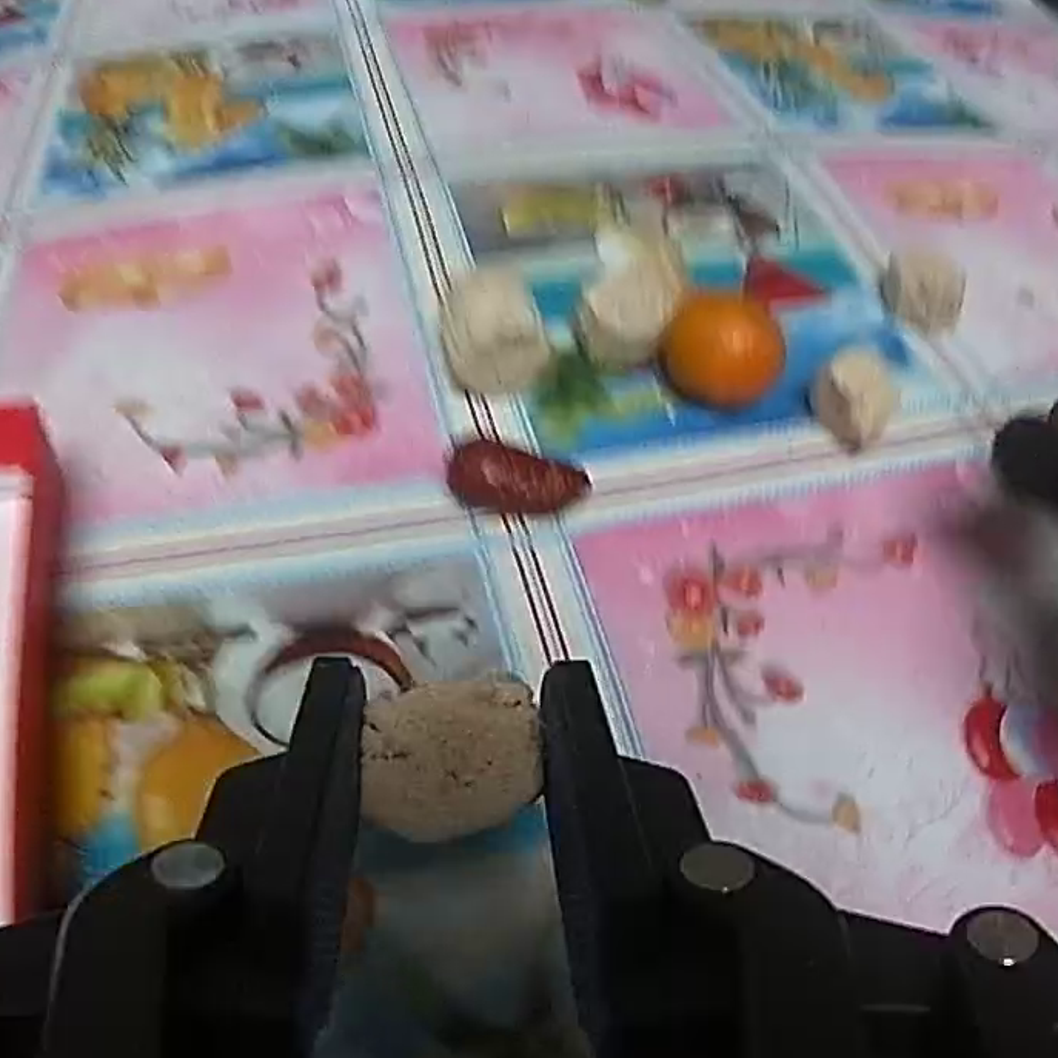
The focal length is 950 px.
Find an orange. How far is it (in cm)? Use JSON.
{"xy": [723, 348], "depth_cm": 22.6}
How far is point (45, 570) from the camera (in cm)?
18.6
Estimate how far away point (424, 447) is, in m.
0.232
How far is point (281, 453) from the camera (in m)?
0.230
